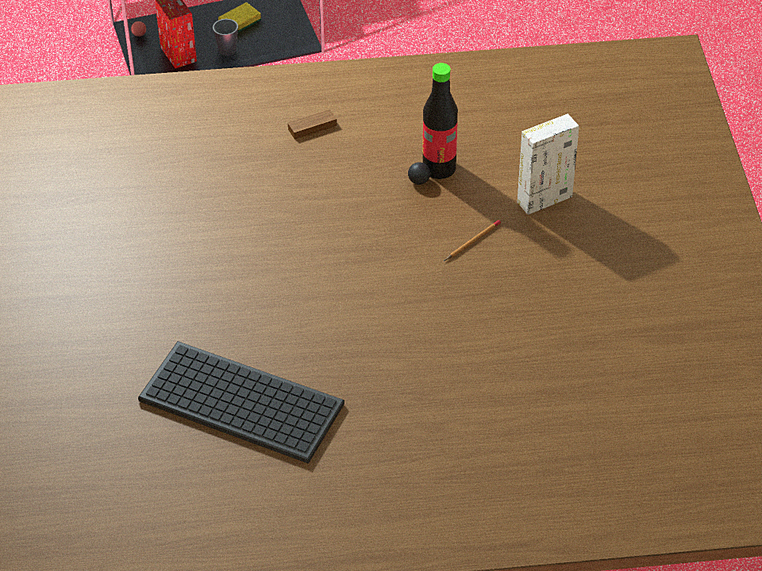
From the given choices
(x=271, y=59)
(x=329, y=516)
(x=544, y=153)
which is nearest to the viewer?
(x=329, y=516)

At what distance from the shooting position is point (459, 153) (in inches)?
130.46

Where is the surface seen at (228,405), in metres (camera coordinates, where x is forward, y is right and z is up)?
(2.904, -0.241, -0.190)

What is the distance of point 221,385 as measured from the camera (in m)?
2.928

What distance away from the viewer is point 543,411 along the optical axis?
2.909 meters

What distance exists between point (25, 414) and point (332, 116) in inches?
32.65

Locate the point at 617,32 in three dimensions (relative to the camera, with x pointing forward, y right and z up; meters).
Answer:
(4.906, 0.629, 0.674)

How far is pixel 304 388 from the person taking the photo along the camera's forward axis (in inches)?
115.20

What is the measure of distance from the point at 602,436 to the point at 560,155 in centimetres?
53.1

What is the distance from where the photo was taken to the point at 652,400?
2923mm

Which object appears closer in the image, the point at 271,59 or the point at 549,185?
the point at 549,185

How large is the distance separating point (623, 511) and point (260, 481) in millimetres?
553

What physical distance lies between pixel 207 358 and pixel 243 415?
0.136 m

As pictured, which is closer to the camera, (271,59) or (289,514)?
(289,514)

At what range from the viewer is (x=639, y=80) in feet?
11.303

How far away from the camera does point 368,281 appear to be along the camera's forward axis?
122.15 inches

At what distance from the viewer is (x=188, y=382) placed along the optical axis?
2.933 m
